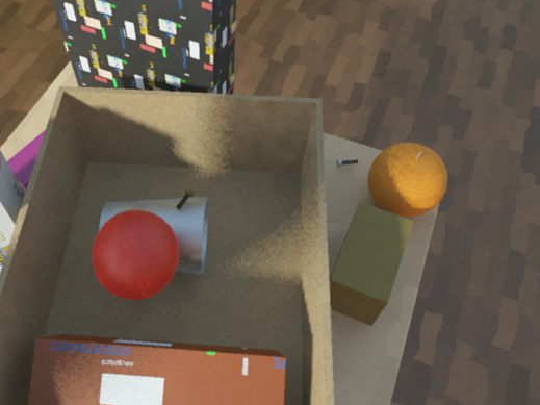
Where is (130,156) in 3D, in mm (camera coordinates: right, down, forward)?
(-160, -53, 600)

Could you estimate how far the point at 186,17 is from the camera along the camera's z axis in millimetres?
482

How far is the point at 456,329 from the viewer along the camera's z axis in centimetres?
146.6

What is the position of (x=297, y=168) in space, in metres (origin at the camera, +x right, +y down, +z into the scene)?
(0.030, -0.039, 0.615)

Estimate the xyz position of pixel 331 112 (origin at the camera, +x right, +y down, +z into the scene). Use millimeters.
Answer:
(204, -303, 1847)

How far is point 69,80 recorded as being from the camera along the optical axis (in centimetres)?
68.1

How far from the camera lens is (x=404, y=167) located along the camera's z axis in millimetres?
554

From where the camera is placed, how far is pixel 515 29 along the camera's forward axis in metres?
2.137

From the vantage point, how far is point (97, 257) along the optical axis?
429 millimetres

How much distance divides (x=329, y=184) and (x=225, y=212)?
12.5 cm

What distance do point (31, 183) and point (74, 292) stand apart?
13.0cm

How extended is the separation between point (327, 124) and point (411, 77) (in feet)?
1.262

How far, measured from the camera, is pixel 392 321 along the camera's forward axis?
21.24 inches

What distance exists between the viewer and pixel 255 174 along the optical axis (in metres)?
0.618

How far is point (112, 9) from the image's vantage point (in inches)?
19.95
